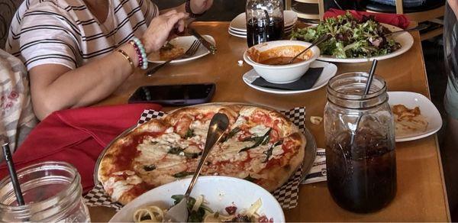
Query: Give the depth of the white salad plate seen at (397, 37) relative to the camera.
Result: 157 centimeters
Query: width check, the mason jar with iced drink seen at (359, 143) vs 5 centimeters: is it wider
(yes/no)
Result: Yes
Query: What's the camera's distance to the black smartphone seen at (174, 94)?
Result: 137 centimeters
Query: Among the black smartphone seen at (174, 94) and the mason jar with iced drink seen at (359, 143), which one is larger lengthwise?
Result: The mason jar with iced drink
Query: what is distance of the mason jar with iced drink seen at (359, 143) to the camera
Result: 99 centimeters
